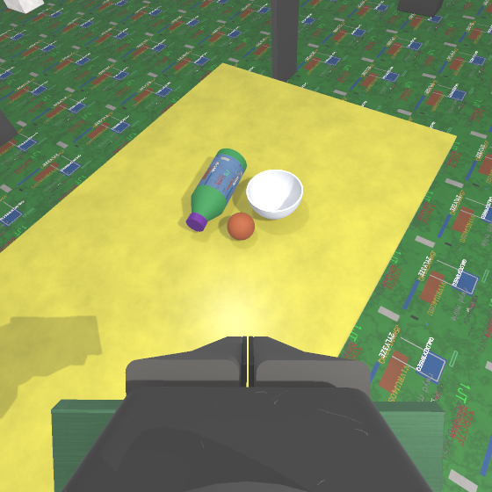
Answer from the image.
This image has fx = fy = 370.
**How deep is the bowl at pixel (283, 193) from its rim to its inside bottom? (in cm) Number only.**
4.3

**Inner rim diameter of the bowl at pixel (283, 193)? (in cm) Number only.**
8.3

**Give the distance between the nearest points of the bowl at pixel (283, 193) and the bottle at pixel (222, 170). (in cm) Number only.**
2.7

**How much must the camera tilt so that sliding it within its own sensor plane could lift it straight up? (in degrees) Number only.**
56

